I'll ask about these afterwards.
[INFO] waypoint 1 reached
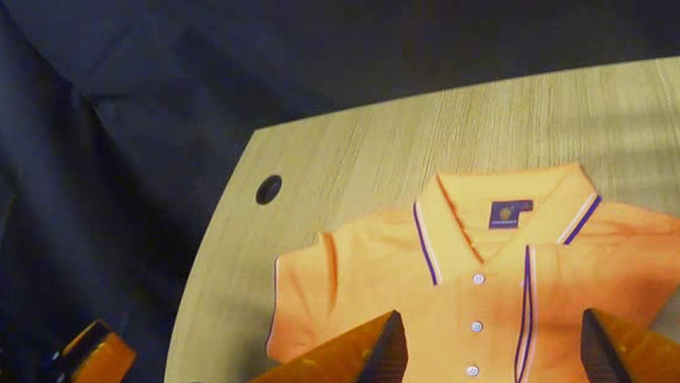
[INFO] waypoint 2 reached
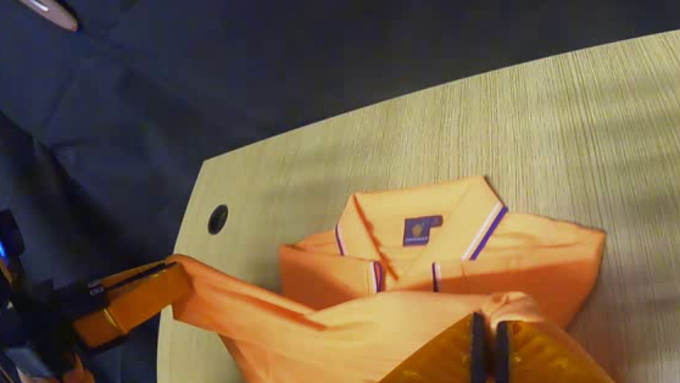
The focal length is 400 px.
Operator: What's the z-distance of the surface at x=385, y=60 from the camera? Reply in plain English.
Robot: In this image, the depth of the surface at x=385, y=60 is roughly 39.8 centimeters.
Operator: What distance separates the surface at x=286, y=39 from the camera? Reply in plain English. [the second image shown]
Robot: The camera is separated from the surface at x=286, y=39 by 39.1 centimeters.
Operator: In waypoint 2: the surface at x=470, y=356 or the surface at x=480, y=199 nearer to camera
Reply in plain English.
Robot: Of the two, the surface at x=470, y=356 and the surface at x=480, y=199, the one nearest the camera is the surface at x=470, y=356.
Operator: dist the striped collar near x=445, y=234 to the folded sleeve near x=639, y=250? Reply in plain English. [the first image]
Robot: The segment joining the striped collar near x=445, y=234 and the folded sleeve near x=639, y=250 has a length of 16.7 centimeters.
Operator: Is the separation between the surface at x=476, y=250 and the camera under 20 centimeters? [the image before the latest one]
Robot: No
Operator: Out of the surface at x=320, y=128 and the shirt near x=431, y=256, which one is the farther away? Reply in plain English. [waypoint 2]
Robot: Measured from the camera, the farther of the surface at x=320, y=128 and the shirt near x=431, y=256 is the surface at x=320, y=128.
